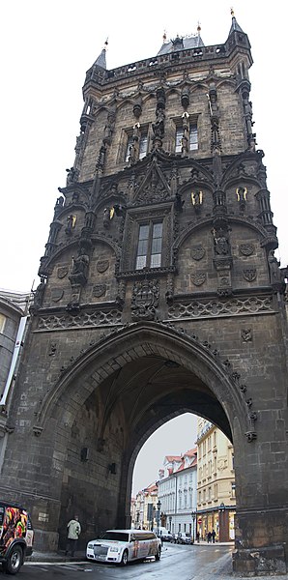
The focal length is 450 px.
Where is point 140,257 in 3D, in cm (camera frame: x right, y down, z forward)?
(-13, -120, 1673)

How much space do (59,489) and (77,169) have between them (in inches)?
556

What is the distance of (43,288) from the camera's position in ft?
56.0

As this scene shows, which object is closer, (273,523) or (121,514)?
(273,523)

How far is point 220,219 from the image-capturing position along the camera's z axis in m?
15.8

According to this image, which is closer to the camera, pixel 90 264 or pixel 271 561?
pixel 271 561

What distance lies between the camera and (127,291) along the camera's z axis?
15648 mm

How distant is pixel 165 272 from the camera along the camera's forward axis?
15.5 meters

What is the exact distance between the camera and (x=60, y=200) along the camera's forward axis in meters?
19.9

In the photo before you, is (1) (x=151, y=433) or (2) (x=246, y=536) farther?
(1) (x=151, y=433)

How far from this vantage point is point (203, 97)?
2225 centimetres

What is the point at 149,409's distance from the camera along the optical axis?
20.4 metres

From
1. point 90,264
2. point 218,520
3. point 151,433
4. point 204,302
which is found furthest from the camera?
point 218,520

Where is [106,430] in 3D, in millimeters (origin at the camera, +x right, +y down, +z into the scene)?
(-1453, 5491, 17609)

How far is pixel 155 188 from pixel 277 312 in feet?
25.3

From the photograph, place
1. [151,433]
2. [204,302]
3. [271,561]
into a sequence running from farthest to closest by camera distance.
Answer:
1. [151,433]
2. [204,302]
3. [271,561]

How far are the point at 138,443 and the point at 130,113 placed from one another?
1637 cm

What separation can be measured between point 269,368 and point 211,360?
1652 mm

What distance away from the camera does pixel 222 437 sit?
4003 cm

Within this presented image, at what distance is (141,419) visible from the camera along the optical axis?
20.3 meters

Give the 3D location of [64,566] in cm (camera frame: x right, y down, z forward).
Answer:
(-187, 650, 1059)

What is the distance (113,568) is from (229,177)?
13577 millimetres

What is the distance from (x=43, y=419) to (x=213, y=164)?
1160cm
